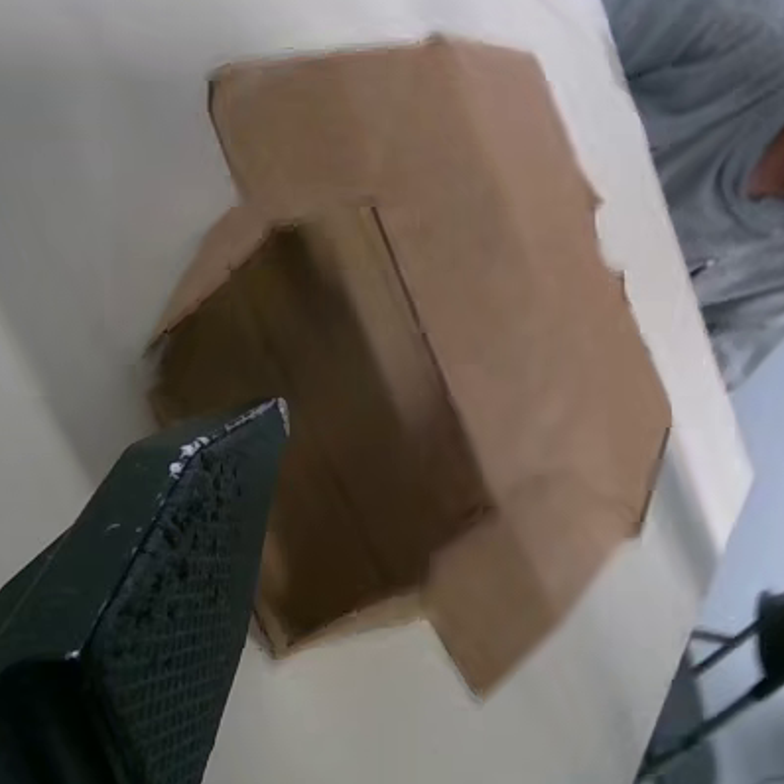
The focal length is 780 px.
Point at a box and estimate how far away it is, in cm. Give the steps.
Pixel: (406, 280)
Edge pixels: (288, 62), (506, 672)
Size in pixels = sqrt((506 - 288)^2 + (672 - 62)^2) = 648 px
Real size ≈ 10.7 cm
Depth = focal length * real size / size in pixels = 780 * 10.7 / 648 = 12.9 cm
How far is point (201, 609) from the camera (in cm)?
7.2
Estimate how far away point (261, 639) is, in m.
0.145
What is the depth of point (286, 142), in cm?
12.1
